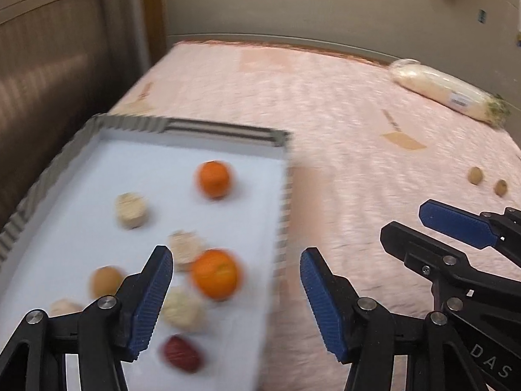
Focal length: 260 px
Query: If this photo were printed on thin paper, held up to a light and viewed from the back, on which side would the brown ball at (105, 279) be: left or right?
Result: Right
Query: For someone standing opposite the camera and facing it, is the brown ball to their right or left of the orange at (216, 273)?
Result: Right
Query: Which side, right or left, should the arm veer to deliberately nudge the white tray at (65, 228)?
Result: Left
